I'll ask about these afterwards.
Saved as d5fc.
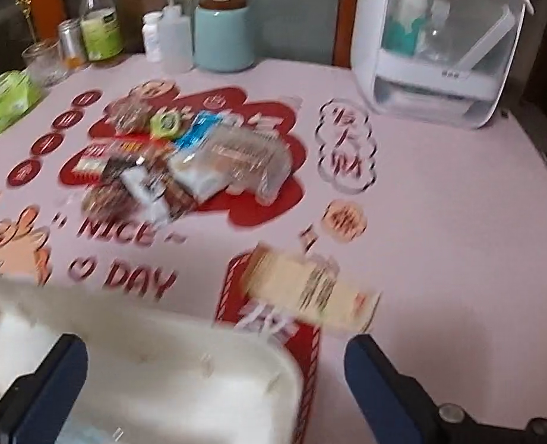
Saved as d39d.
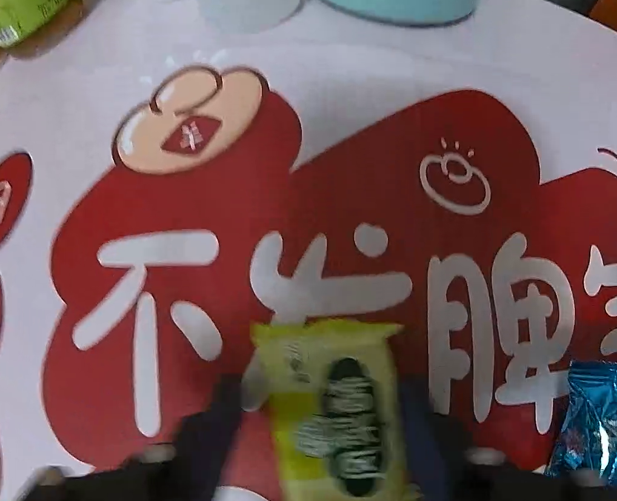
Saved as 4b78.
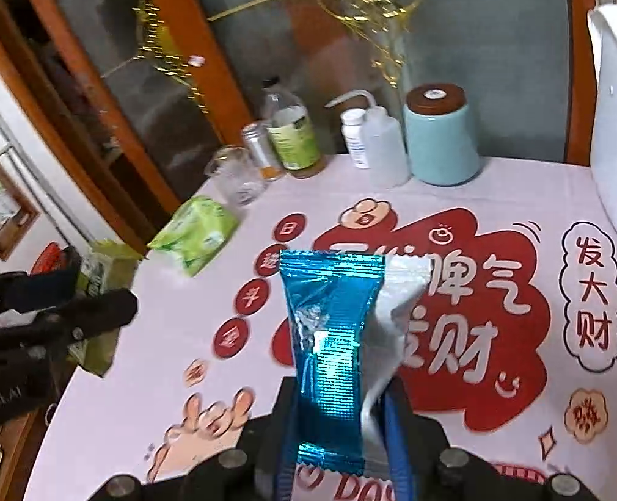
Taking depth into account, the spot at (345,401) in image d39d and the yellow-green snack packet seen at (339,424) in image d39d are 8 mm apart.
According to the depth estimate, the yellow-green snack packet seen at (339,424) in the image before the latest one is 103 mm from the camera.
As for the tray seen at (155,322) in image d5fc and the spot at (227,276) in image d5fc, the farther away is the spot at (227,276) in image d5fc.
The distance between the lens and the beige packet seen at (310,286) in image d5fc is 324 mm.
